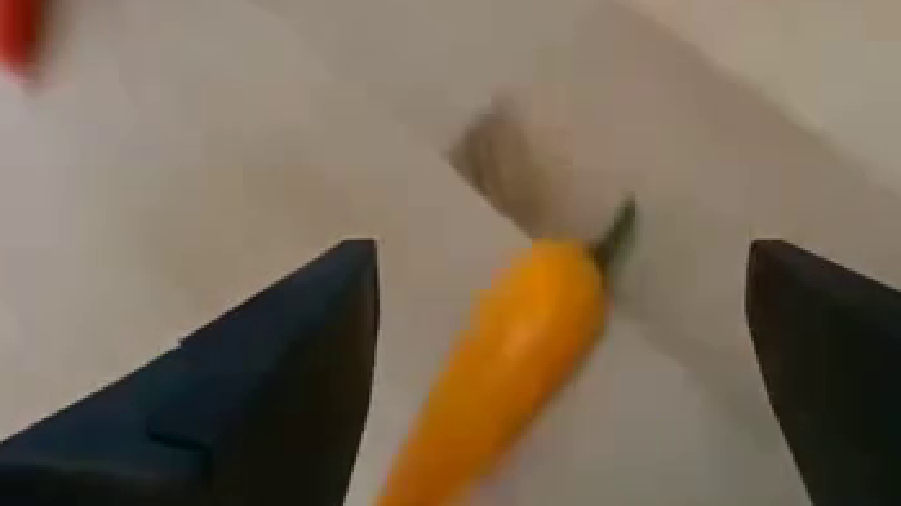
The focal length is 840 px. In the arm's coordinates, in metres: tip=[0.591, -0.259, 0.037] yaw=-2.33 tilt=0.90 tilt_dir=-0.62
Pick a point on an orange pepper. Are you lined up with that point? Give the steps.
Orange pepper: at (489, 365)
Where the gripper would land if it went straight down: (588, 334)
Error right in the image ≈ -0.014 m
Error up in the image ≈ -0.005 m
Image right, in the arm's axes = (cos(yaw), sin(yaw)) = (cos(-2.33), sin(-2.33)) = (-0.688, -0.725)
Image up, in the arm's axes = (-sin(yaw), cos(yaw)) = (0.725, -0.688)
Move = error right · image right + error up · image up = -0.014 · (-0.688, -0.725) + (-0.005) · (0.725, -0.688) = (0.006, 0.014) m
Target = tip + move = (0.591, -0.259) + (0.006, 0.014) = (0.597, -0.245) m
Length of the move = √(0.006² + 0.014²) = 0.015 m
Lined up (within 0.02 m)? 0.015 < 0.02, so yes
